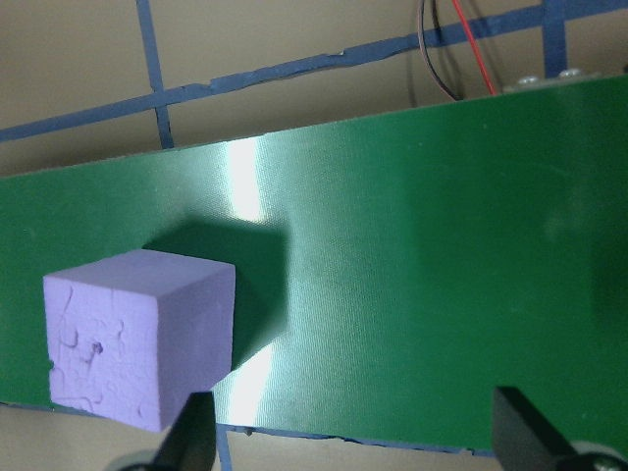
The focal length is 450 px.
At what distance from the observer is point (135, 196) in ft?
0.790

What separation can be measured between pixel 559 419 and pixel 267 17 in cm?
25.5

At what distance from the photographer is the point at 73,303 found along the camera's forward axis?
194 mm

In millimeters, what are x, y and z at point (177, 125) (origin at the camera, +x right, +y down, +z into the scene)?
(-94, -73, 303)

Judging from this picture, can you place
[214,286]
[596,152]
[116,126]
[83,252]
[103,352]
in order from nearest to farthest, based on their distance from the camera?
[596,152], [103,352], [214,286], [83,252], [116,126]

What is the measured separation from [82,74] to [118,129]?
4.7 cm

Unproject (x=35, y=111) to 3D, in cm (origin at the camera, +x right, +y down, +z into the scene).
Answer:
(-21.6, -9.4, 34.6)

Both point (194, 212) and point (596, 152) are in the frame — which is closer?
point (596, 152)

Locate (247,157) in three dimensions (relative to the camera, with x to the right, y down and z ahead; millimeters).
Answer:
(-33, -36, 213)

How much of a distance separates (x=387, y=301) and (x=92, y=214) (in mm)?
170

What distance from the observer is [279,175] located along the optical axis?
21.0 centimetres

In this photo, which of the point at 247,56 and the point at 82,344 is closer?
the point at 82,344

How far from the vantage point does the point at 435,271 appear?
194mm

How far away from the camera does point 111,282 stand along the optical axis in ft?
0.633

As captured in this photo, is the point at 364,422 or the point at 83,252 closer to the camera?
the point at 364,422

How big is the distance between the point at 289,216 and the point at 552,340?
0.123 meters

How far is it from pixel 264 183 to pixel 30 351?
20.6cm

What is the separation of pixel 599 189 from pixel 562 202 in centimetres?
1.3

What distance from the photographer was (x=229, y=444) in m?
0.348

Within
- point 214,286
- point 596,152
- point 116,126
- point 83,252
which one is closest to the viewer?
point 596,152

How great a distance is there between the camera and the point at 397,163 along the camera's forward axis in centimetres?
19.0

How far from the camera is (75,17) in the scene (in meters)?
0.315

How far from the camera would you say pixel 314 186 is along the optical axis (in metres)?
0.205
